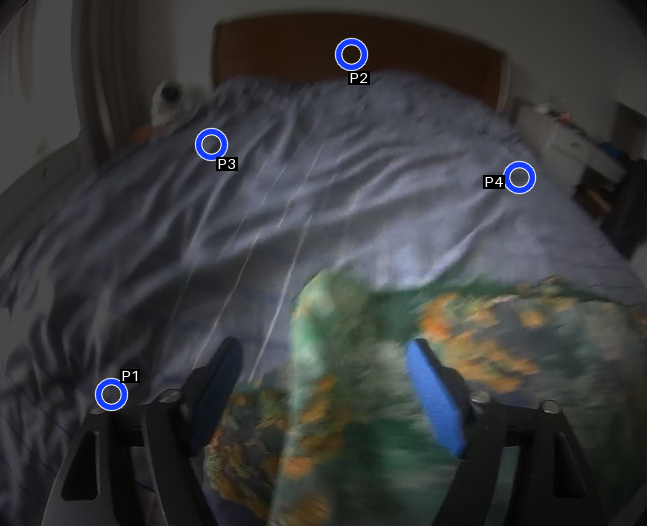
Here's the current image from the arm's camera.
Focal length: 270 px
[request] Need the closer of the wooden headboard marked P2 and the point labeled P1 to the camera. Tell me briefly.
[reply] The point labeled P1 is closer to the camera.
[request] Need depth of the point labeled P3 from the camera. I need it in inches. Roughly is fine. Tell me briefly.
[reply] About 24 inches.
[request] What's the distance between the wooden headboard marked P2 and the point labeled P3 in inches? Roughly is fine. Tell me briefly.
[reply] roughly 43 inches
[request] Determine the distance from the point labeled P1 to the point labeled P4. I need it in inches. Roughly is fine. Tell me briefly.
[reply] The distance is about 40 inches.
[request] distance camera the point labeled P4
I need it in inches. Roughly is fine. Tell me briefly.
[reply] I'd estimate 26 inches.
